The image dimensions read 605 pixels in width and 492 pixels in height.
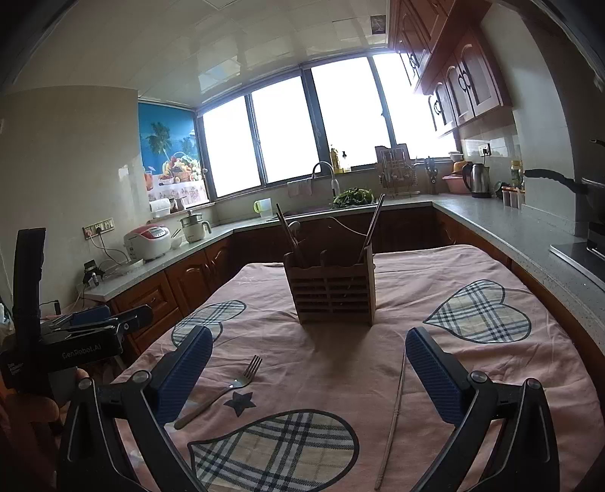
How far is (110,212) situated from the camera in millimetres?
1169

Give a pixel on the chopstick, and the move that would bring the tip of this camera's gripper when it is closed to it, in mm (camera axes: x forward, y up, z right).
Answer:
(393, 420), offset (69, -140, 94)

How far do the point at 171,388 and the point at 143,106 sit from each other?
98.23 inches

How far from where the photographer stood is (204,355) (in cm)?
9.5

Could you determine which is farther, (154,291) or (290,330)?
(154,291)

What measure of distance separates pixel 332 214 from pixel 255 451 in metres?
1.386

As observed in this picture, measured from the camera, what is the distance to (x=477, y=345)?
0.832ft

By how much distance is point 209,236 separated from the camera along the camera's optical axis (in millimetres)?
1577

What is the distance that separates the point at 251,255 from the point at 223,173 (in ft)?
4.133

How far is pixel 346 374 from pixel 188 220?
60.83 inches

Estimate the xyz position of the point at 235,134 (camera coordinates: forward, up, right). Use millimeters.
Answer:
(2198, 1373, -792)

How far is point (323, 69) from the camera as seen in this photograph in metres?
1.738

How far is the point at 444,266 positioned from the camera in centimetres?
52.4

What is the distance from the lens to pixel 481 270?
1.440 feet

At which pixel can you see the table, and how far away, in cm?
(435, 273), 50.4 cm

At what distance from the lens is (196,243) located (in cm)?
147.0

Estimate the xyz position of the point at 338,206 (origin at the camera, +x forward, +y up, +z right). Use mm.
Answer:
(1651, 389, 223)

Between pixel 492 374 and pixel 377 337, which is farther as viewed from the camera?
pixel 377 337

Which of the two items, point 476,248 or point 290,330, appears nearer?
point 290,330
